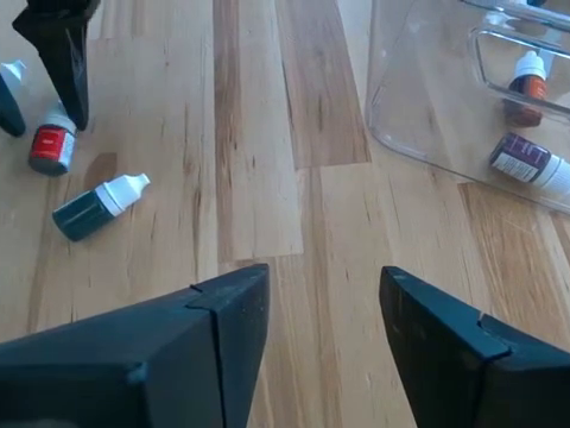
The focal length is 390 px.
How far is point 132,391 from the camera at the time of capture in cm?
3.6

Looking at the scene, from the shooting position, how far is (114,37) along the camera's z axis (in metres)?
0.264

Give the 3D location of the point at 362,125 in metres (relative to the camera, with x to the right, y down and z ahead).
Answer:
(0.046, -0.052, 0.226)

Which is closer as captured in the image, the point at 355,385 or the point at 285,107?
the point at 355,385

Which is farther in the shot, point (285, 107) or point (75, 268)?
point (285, 107)

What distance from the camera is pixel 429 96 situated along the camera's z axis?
233mm

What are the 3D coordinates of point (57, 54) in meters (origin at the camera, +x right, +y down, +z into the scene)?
(-0.112, -0.078, 0.190)

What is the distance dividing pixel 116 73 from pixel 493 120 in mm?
236

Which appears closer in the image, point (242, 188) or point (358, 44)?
point (242, 188)

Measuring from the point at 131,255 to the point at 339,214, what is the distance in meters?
0.110

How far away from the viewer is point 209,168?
219 mm

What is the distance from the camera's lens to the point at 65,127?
0.221 metres

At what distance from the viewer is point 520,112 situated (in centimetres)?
22.6

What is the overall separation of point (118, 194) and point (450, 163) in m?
0.179

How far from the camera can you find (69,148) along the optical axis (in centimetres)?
21.9

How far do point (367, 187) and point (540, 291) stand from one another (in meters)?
0.099

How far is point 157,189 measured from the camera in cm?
21.4

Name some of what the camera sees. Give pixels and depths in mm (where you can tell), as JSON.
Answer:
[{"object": "white cap", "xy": [125, 192], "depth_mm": 199}, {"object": "red-labelled bottle", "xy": [50, 148], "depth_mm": 209}, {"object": "shallow clear plastic tray", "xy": [405, 119]}]
